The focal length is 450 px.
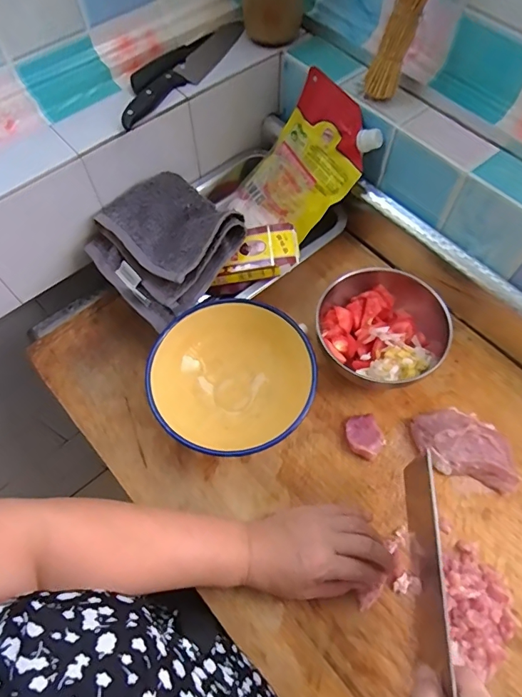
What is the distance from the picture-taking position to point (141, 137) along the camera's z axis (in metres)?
0.531

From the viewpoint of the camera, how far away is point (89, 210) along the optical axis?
0.553 meters

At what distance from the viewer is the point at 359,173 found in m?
0.562

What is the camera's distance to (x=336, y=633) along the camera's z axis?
434mm

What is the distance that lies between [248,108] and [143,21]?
0.518 feet

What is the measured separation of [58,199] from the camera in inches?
20.32

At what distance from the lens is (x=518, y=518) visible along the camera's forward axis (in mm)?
475

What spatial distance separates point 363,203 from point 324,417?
0.968ft

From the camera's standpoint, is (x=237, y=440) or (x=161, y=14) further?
(x=161, y=14)

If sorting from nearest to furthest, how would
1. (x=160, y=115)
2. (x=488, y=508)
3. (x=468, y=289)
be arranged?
(x=488, y=508) < (x=160, y=115) < (x=468, y=289)

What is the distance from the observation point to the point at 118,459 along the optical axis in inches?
20.29

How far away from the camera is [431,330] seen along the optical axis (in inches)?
21.77

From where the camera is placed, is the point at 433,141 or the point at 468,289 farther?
the point at 468,289

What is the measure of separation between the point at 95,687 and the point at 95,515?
0.146 meters

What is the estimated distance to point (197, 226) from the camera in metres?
0.549

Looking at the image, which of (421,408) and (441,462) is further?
(421,408)

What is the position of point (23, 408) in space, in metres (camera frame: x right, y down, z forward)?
(-0.464, 0.116, 0.885)

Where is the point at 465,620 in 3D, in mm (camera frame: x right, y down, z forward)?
(189, 251, 419)

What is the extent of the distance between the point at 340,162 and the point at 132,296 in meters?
0.306

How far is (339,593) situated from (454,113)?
534 millimetres

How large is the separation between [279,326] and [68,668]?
0.378 meters

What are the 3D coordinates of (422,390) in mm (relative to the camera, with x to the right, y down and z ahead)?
(192, 50, 540)

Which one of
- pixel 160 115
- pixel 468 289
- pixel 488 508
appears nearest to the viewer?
pixel 488 508
